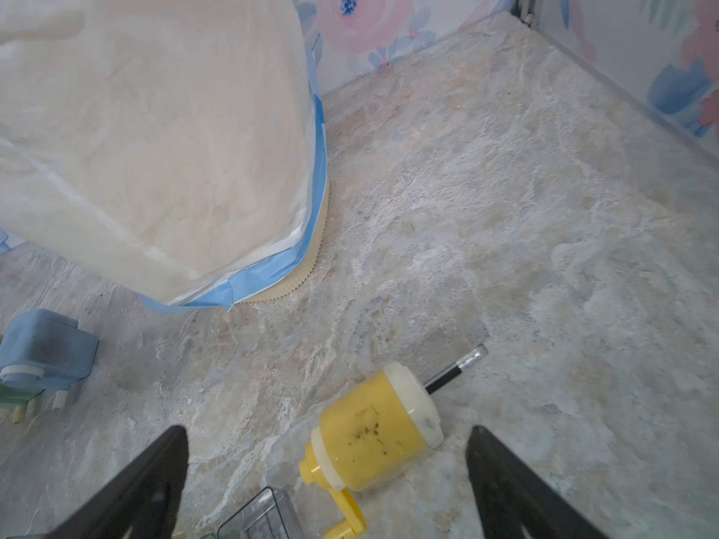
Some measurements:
- Quick sanity check: the table seen at (574, 279) more than 120 millimetres out from the camera? Answer yes or no.
- Yes.
- For this image, determine the depth of the yellow pencil sharpener seen at (372, 439). Use mm. Spell it out.
- One hundred sixty-eight millimetres.
- Quick one: the spot at pixel (138, 83) or the spot at pixel (51, 261), which is farther out from the camera?
- The spot at pixel (51, 261).
- I'm trying to tell which is farther from the camera, the spot at pixel (132, 139) or the spot at pixel (554, 461).
- The spot at pixel (554, 461).
- Tell me the distance from the viewpoint to the spot at pixel (252, 29). Use mm. Spell it out.
- One hundred seventy-seven millimetres.
- By how much does the camera's distance to the spot at pixel (553, 184) exceed its distance to the spot at pixel (237, 77)? Use mm. Spell it out.
- One hundred forty-six millimetres.
- Straight-line distance, the spot at pixel (554, 461) to the table seen at (574, 279)? Use mm. Spell it out.
- One hundred thirty-one millimetres.
